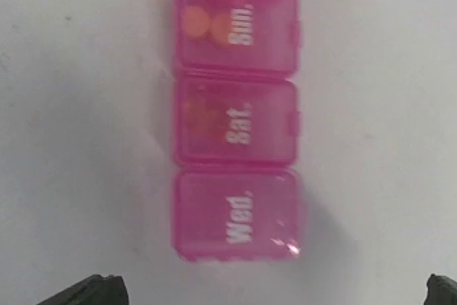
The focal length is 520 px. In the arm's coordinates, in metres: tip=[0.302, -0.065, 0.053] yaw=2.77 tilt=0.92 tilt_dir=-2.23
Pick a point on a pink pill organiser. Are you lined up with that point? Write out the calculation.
Pink pill organiser: at (237, 86)
Where the gripper would land if it went straight down: (235, 274)
Gap right in the picture ≈ -0.006 m
Gap up in the picture ≈ 0.060 m
Picture right, in the arm's axes = (cos(yaw), sin(yaw)) = (cos(2.77), sin(2.77)) = (-0.932, 0.363)
Picture up, in the arm's axes = (-sin(yaw), cos(yaw)) = (-0.363, -0.932)
Move = gap right × picture right + gap up × picture up = -0.006 × (-0.932, 0.363) + 0.060 × (-0.363, -0.932) = (-0.016, -0.058) m
Target = tip + move = (0.302, -0.065) + (-0.016, -0.058) = (0.286, -0.123) m
Distance to move = √((-0.016)² + (-0.058)²) = 0.060 m
Lined up (within 0.02 m)? 0.060 ≥ 0.02, so no
